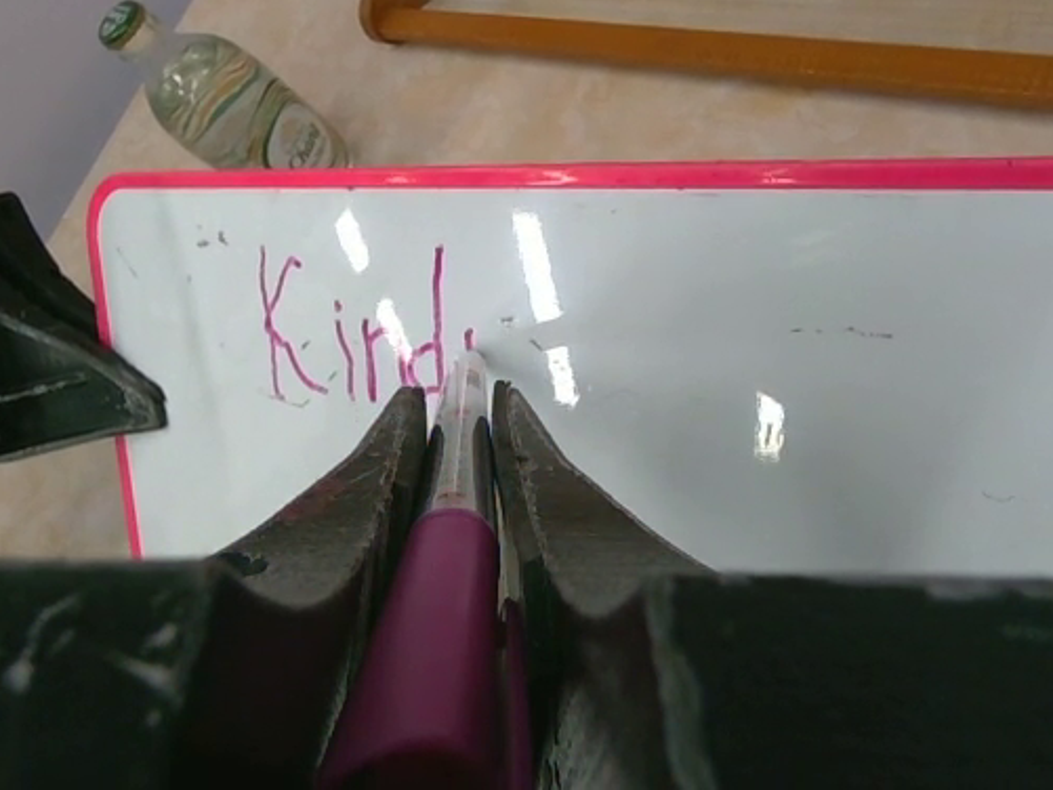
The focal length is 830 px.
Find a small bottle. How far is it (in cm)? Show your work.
Location: (213, 95)
Endpoints: (181, 143), (253, 59)
Apparent size = √((253 - 181)² + (143 - 59)²) = 111 px
Real size ≈ 6.2 cm
Distance from the camera = focal length × real size / apparent size = 830 × 6.2 / 111 = 46.4 cm
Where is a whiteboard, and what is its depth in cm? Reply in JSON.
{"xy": [829, 368], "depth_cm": 16.9}
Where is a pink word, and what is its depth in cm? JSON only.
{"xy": [408, 354], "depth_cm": 23.6}
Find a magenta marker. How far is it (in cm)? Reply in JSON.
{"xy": [417, 725], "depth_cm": 5.9}
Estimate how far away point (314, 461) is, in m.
0.267
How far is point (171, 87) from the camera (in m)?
0.437
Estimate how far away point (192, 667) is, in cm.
3.3
